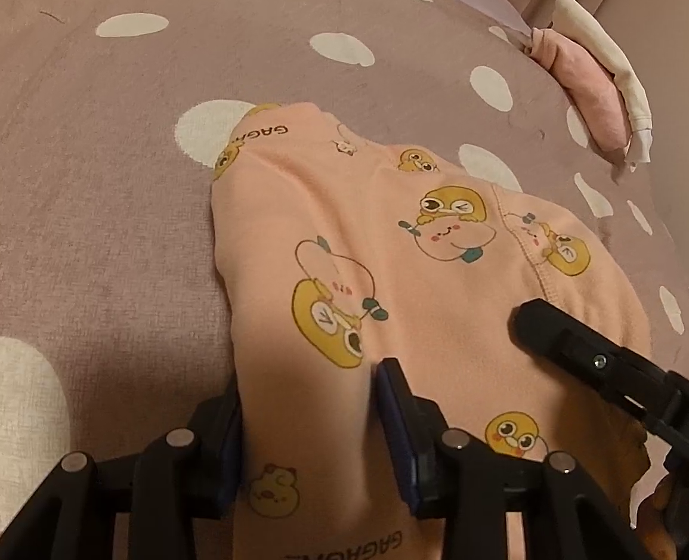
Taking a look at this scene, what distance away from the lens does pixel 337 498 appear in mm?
82

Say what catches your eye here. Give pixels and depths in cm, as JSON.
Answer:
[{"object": "small peach garment", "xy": [440, 257], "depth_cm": 15.2}, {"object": "mauve polka-dot bedspread", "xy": [51, 156], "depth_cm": 13.2}]

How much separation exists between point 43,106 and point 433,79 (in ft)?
1.151

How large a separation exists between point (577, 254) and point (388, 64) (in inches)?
10.47

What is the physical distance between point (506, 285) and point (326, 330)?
8.5cm

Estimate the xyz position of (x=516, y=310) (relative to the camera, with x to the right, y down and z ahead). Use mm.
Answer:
(71, 13, 139)

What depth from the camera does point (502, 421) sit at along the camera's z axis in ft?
0.389

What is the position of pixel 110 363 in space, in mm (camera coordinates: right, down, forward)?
(-77, 28, 102)

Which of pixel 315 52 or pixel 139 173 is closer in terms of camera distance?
pixel 139 173

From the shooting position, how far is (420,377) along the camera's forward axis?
0.126 m

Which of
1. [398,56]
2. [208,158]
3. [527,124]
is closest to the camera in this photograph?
[208,158]

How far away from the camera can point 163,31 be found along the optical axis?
0.740 ft

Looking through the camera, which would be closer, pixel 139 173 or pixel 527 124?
pixel 139 173

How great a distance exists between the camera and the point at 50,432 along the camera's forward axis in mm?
80

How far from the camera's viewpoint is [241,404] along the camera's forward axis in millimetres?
92

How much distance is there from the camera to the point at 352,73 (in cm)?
28.0

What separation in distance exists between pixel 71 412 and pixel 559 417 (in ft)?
0.566

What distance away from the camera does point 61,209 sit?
0.122 meters
